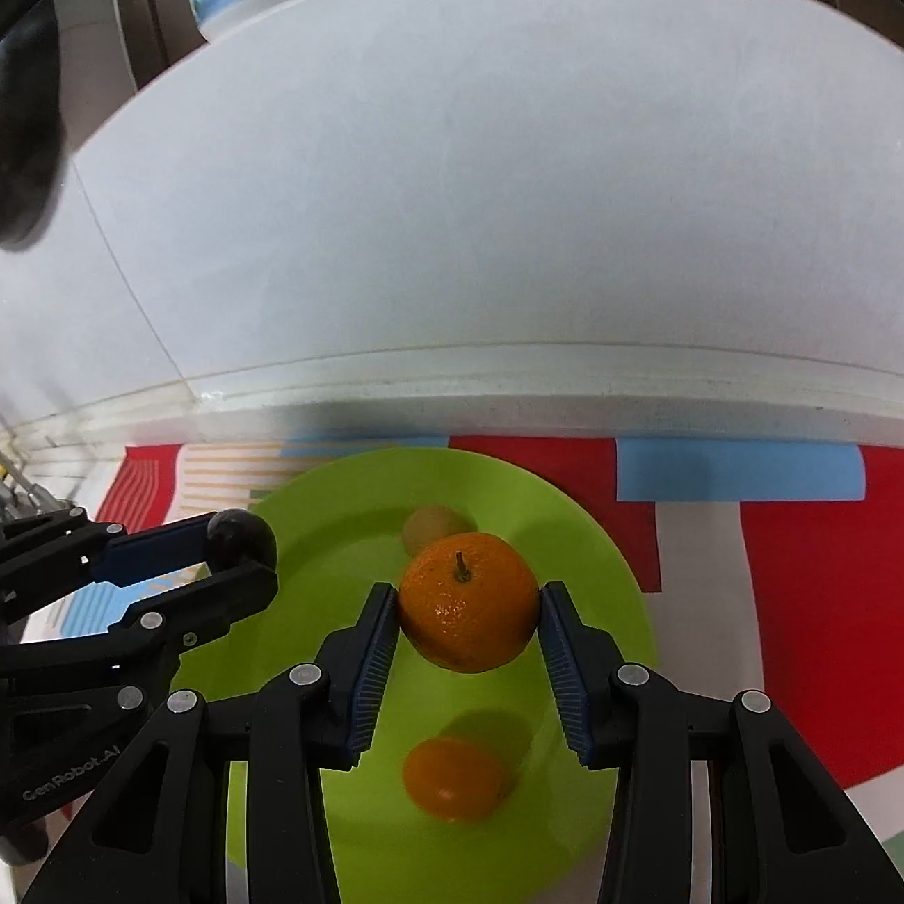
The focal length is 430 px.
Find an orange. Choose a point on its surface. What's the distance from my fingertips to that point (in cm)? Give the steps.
Where the fingertips would meet: pixel (471, 596), depth ≈ 12.9 cm
Orange: pixel (469, 610), depth ≈ 10.3 cm
Forward = object depth - fingertip depth = 10.3 - 12.9 = -2.6 cm
Right of the fingertips ≈ -0.1 cm
Down from the fingertips ≈ -0.3 cm
Total distance = √(forward² + right² + down²) = √((-2.6)² + (-0.1)² + (-0.3)²) = 2.6 cm
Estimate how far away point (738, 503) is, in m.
0.184
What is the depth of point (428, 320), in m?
0.193
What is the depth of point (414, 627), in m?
0.107
